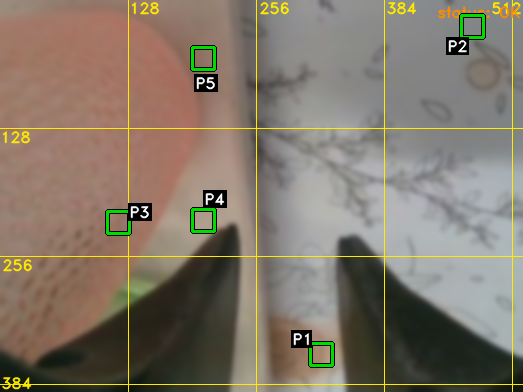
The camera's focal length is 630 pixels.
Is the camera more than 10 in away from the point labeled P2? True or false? false
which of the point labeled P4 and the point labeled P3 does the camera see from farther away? the point labeled P4
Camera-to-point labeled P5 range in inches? ~6.4 in
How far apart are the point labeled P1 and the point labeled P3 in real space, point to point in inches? ~4.2 in
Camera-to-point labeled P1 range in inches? ~8.2 in
